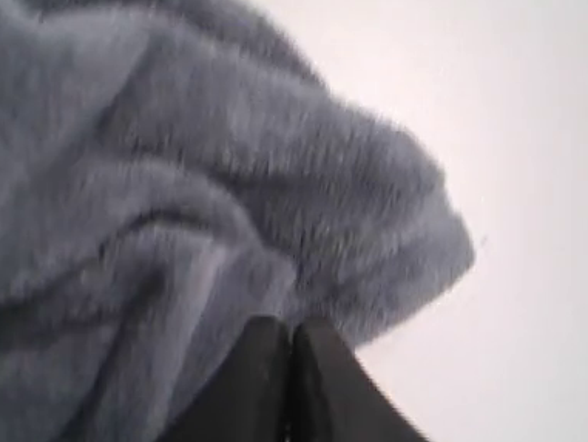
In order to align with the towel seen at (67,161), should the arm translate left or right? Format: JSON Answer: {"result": "left"}
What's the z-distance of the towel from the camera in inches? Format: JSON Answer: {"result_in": 7.1}
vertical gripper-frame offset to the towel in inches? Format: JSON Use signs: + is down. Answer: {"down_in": -0.8}
